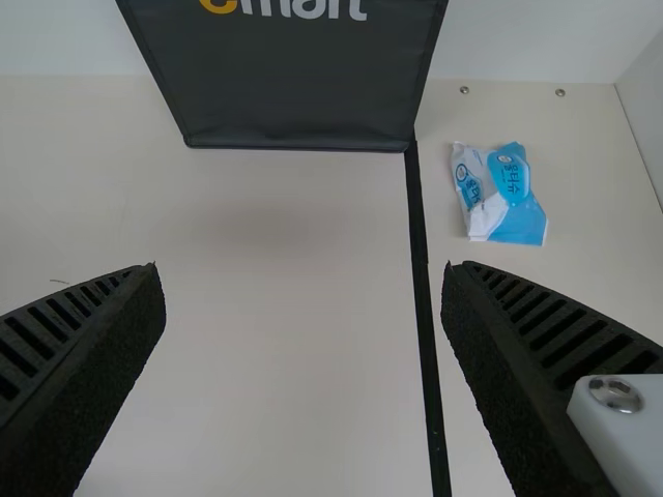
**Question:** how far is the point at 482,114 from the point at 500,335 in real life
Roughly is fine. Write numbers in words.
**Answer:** five hundred sixty-one millimetres

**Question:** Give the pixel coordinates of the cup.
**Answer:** no cup in view

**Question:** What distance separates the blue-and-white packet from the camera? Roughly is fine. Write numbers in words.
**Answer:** four hundred forty-three millimetres

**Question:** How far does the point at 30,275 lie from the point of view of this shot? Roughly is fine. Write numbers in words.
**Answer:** four hundred sixty millimetres

